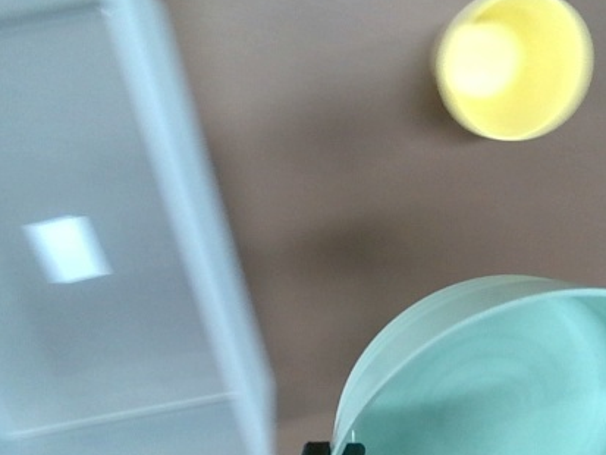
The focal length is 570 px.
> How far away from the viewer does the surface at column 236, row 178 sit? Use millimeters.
397 mm.
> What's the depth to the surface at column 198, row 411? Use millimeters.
455 mm.
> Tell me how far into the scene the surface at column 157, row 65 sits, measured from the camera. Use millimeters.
360 mm.
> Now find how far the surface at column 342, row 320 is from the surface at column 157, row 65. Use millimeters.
218 mm.
